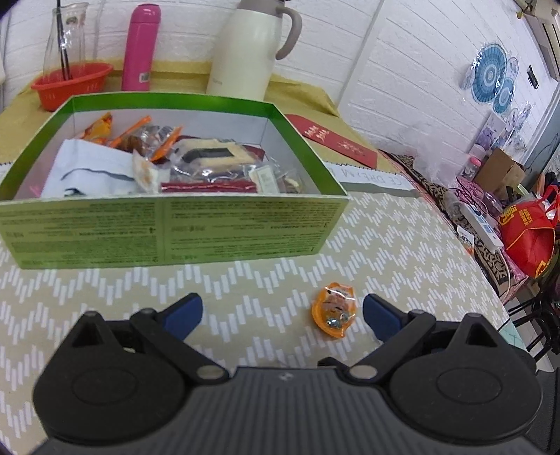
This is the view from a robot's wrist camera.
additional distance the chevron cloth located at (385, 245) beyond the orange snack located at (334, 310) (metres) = 0.107
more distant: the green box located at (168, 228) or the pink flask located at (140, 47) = pink flask
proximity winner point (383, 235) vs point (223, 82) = point (383, 235)
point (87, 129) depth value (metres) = 0.231
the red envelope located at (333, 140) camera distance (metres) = 0.493
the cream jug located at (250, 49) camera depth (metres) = 0.412
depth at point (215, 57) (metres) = 0.440
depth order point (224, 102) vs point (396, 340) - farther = point (224, 102)
